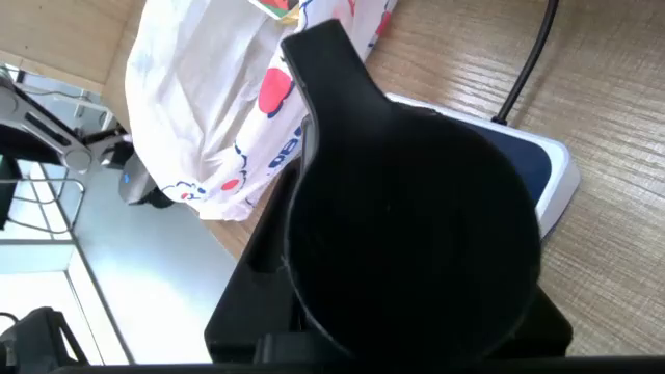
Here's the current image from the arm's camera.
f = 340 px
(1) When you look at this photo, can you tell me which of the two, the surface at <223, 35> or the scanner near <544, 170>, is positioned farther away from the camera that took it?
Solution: The surface at <223, 35>
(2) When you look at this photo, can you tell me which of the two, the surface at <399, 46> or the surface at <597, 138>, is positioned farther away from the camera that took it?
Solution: The surface at <399, 46>
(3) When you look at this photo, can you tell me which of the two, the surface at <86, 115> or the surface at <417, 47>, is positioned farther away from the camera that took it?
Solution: The surface at <86, 115>
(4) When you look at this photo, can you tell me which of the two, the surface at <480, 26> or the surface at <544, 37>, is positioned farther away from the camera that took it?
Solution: The surface at <480, 26>
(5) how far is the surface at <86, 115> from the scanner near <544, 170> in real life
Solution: ~2.696 m
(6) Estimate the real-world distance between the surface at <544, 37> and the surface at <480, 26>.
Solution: ~0.047 m
